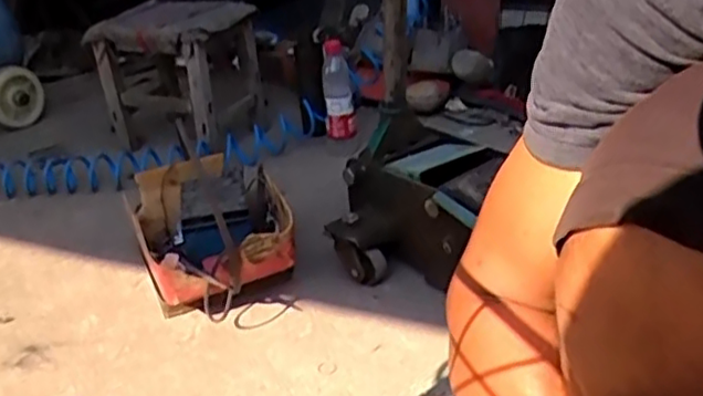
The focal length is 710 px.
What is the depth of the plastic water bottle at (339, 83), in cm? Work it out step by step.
Endpoints: (333, 38), (342, 139)
Real span ≈ 19.2 cm
Span in pixels = √((342 - 333)² + (139 - 38)²) = 101 px
Distance from the camera = focal length · real span / span in pixels = 710 · 19.2 / 101 = 135.0 cm
